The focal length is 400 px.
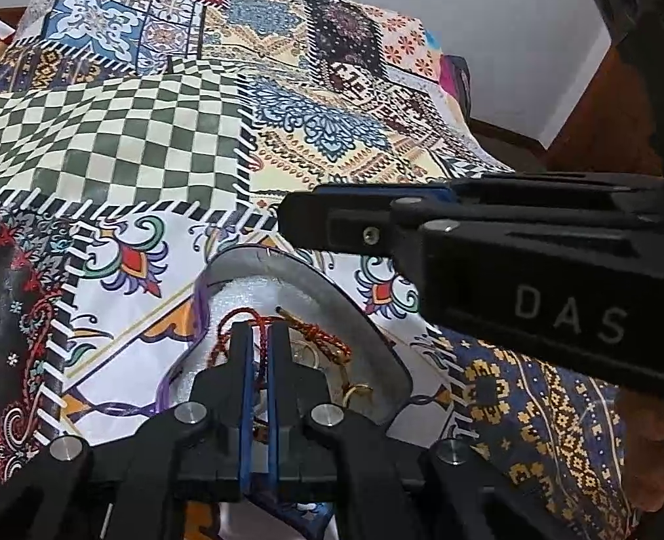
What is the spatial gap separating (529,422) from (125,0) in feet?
2.072

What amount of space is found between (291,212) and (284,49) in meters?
0.503

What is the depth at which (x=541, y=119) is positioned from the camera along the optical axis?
6.474 ft

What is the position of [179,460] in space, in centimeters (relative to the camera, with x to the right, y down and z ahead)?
(-2.8, 3.8, 6.9)

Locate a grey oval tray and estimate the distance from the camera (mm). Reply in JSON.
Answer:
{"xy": [356, 316], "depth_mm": 178}

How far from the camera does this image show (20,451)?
11.6 centimetres

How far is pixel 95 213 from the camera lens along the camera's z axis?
18.1cm

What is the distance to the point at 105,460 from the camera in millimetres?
64

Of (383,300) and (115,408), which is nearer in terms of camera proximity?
(115,408)

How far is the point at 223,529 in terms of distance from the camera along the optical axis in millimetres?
123

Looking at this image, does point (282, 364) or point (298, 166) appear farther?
point (298, 166)

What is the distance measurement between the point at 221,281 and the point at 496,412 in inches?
6.89

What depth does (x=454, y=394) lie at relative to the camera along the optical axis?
212mm

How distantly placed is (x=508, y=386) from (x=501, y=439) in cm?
4.0

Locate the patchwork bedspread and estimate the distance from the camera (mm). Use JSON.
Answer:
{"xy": [107, 152], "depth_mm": 189}

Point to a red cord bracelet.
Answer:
[241, 317]

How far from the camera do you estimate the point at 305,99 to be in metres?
0.298

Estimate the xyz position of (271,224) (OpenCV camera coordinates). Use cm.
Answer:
(-3.4, -2.5, 22.0)

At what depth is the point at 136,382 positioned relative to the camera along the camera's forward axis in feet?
0.480

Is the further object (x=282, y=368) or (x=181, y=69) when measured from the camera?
(x=181, y=69)
